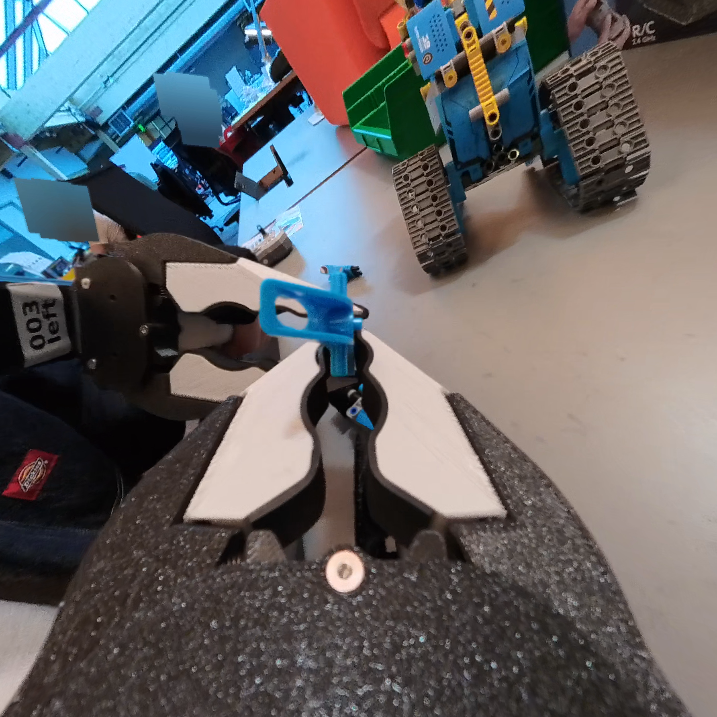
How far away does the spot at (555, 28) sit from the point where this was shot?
16.5in

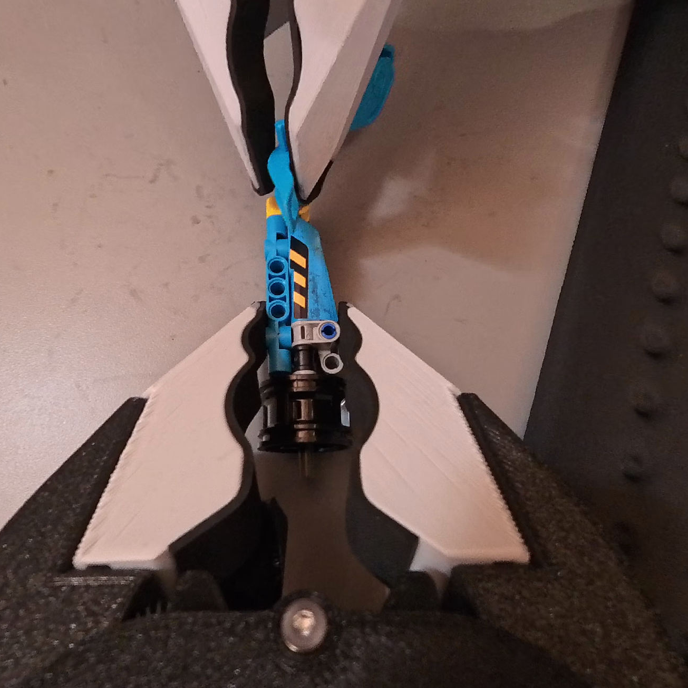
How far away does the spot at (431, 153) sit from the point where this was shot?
7.5in

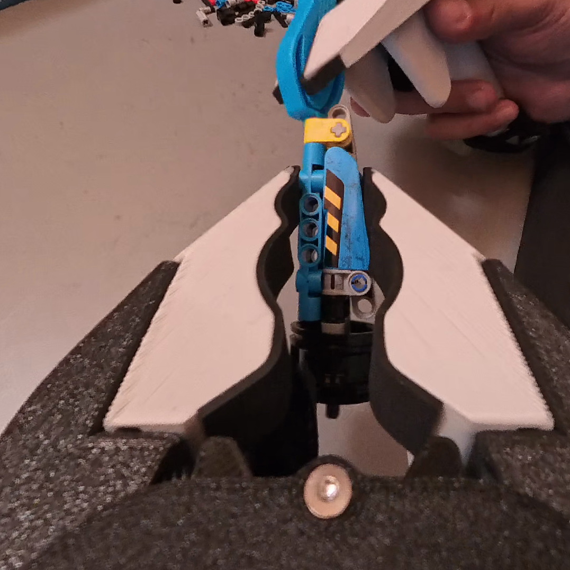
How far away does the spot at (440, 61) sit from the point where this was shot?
6.3in

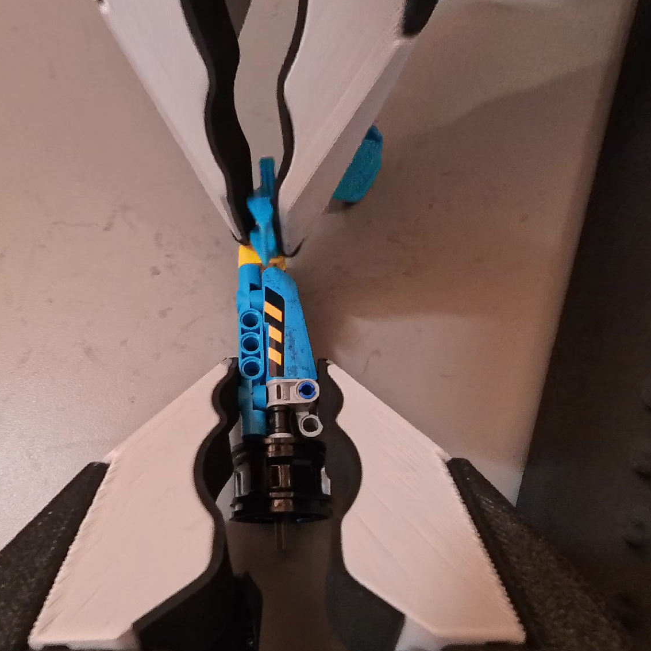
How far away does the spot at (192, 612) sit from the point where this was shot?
2.4in

